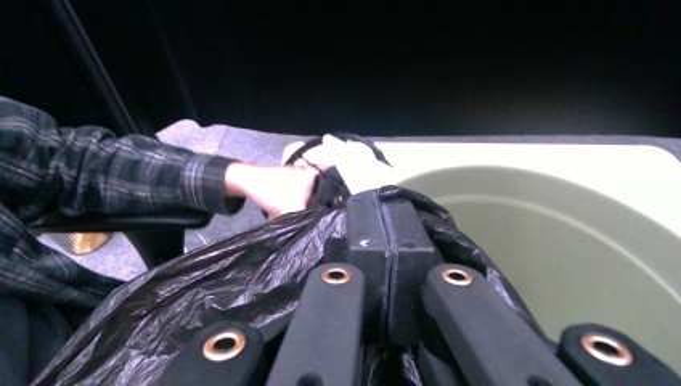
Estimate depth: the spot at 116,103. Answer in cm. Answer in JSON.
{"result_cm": 114.4}
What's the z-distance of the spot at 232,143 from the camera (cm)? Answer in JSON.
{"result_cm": 163.2}
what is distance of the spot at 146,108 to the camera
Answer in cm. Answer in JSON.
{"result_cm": 130.7}
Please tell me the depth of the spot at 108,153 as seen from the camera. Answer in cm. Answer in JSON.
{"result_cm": 43.2}
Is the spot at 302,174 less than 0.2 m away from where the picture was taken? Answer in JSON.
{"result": false}
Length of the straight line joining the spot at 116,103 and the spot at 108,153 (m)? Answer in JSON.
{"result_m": 0.877}
